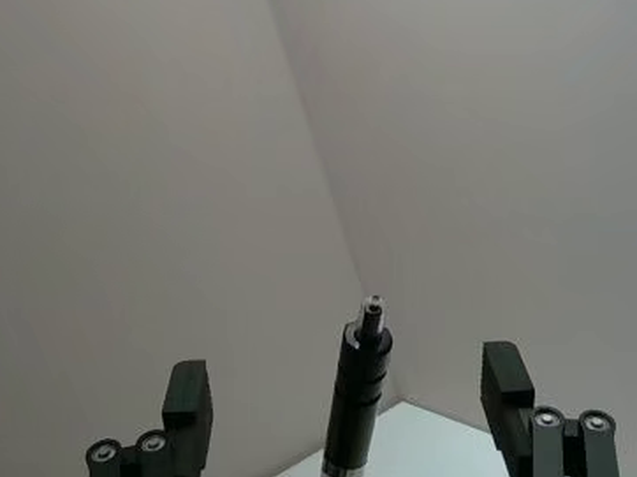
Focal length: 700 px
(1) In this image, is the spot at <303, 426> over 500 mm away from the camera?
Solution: Yep
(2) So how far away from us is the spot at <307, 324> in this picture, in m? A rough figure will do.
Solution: 0.87 m
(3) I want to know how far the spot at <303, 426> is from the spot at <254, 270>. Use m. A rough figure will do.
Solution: 0.21 m
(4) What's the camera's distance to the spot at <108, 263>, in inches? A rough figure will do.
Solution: 29 in
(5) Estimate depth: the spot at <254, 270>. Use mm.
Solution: 827 mm
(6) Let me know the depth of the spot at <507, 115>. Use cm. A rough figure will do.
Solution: 61 cm
